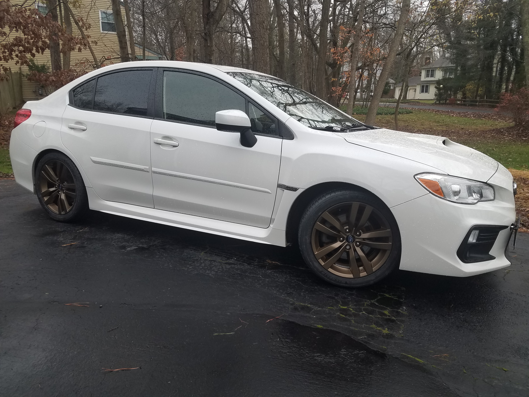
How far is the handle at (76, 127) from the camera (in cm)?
335.5
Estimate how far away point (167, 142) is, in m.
2.929
